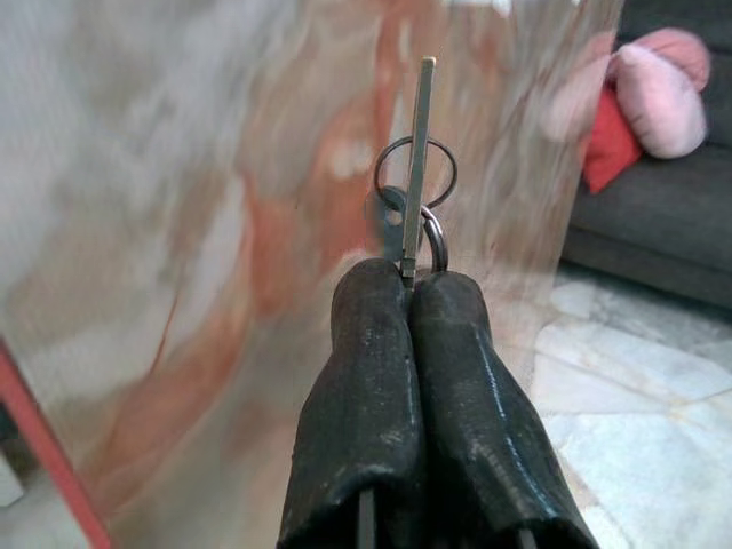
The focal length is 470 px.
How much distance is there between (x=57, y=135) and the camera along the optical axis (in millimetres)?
77

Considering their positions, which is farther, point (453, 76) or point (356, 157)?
point (453, 76)

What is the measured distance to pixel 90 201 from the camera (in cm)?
8.4

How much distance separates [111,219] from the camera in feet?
0.29

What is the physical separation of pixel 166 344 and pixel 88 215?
0.04m

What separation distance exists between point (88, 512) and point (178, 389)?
3.2 centimetres

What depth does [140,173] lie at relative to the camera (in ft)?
0.30

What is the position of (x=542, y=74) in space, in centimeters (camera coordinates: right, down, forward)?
(13.2, -15.3, 35.3)

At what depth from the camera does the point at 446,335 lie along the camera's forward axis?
0.07 m

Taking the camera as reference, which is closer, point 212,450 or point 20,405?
point 20,405

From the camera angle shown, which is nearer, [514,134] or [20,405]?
[20,405]

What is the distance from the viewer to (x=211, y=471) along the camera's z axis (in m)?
0.14

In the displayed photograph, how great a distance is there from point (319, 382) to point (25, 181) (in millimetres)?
58

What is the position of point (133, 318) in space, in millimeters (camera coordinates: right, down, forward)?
(-51, 9, 99)

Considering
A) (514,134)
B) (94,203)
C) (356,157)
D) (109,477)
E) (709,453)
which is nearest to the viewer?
(94,203)

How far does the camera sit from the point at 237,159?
11.2 centimetres

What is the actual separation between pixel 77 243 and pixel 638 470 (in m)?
1.13

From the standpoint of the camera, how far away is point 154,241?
0.10m

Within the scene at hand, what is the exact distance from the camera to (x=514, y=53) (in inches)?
10.80

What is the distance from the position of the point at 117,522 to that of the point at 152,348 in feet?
0.15

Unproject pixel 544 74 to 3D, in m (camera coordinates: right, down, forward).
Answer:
(0.137, -0.157, 0.360)

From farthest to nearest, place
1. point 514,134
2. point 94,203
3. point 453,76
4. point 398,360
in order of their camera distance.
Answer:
1. point 514,134
2. point 453,76
3. point 94,203
4. point 398,360
